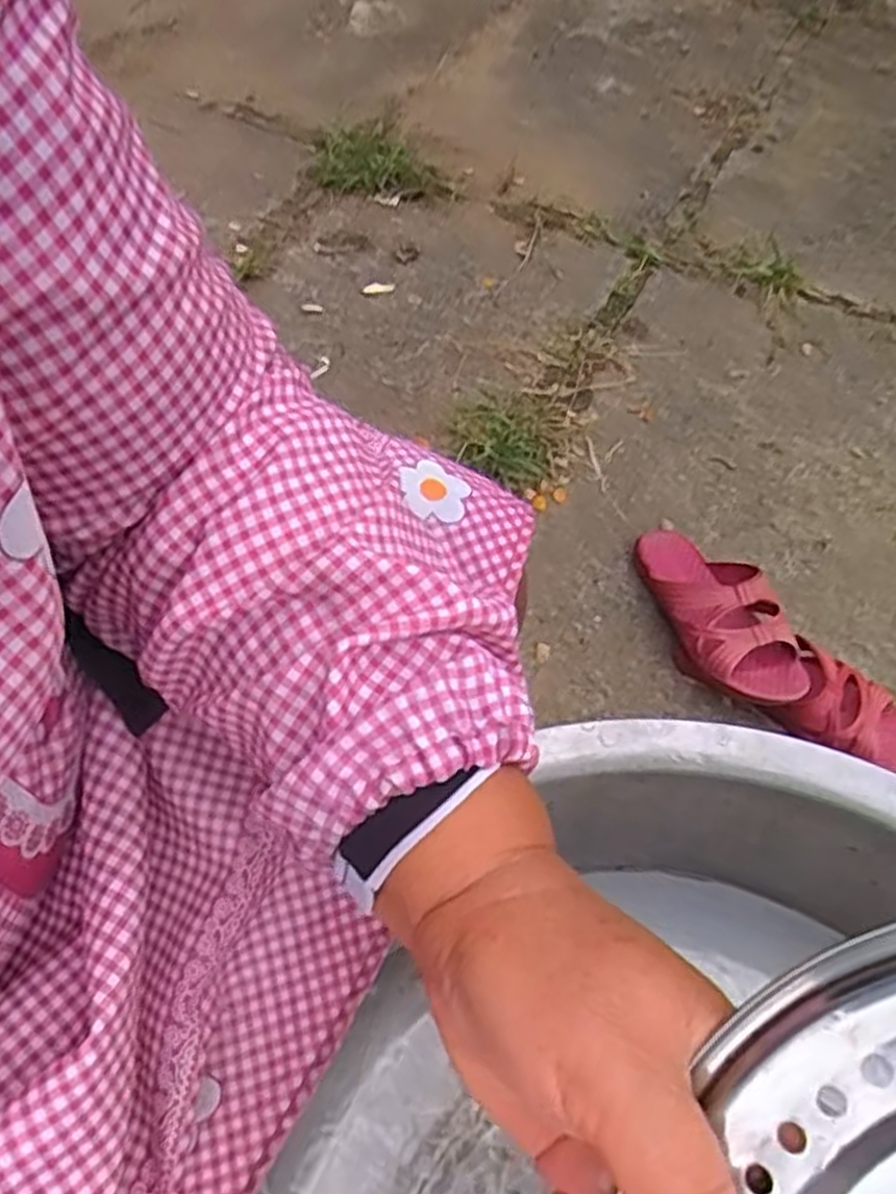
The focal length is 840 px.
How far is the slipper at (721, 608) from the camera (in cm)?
84.8
